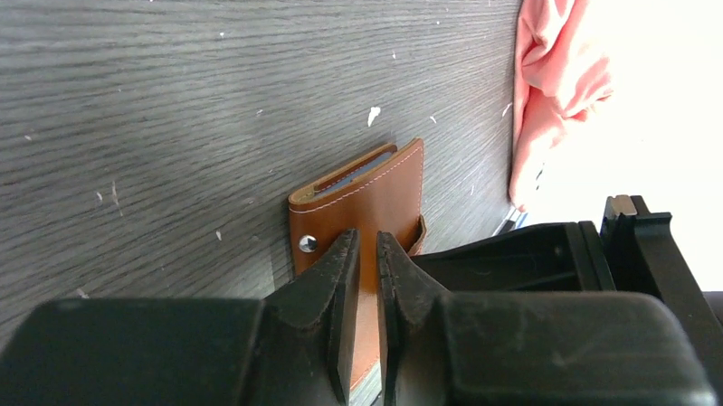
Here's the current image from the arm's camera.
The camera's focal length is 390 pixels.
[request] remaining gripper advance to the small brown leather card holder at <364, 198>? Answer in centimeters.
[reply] 1 cm.
